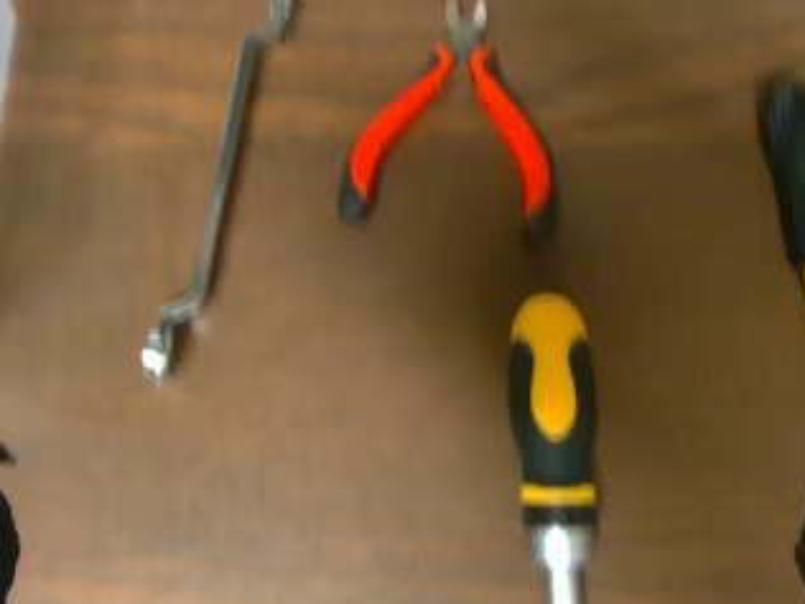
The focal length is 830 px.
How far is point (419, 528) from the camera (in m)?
0.280
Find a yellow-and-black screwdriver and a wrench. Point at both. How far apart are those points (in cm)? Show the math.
Yellow-and-black screwdriver: at (551, 370), depth ≈ 26.8 cm
Wrench: at (179, 312), depth ≈ 30.0 cm
Gap in the image plane ≈ 13.0 cm
Depth gap = 30.0 − 26.8 = 3.2 cm
Straight-line distance = √(gap in the image plane² + depth gap²) = √(13.0² + 3.2²) = 13.4 cm
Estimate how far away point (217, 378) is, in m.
0.298
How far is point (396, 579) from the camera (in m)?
0.274
